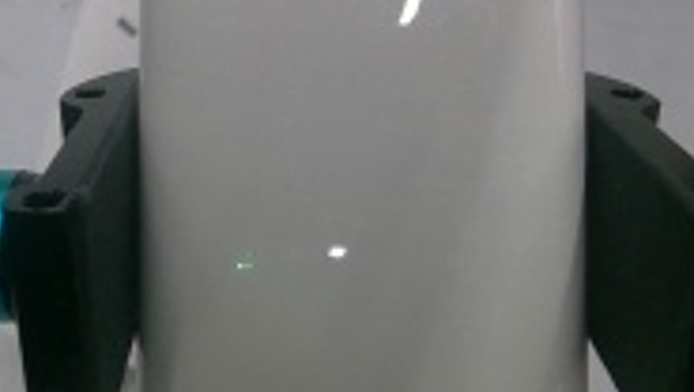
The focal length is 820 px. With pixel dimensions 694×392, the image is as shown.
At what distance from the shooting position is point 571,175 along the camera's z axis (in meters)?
0.09

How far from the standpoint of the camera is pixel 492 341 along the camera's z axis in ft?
0.30

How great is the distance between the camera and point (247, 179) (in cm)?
8.6

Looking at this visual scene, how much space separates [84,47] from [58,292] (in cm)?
18.2

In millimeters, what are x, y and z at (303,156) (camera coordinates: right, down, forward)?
(-5, -4, 86)

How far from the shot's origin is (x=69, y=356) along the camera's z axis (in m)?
0.07

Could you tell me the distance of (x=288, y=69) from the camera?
0.09m

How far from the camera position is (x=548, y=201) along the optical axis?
0.09 m

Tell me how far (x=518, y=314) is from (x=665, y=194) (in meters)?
0.02

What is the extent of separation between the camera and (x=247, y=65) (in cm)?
8.5

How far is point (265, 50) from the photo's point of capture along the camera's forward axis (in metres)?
0.09

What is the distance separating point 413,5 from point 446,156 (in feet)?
0.05

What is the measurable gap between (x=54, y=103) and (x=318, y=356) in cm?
20.5

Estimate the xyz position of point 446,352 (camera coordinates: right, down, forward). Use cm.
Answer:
(1.0, 1.6, 9.0)
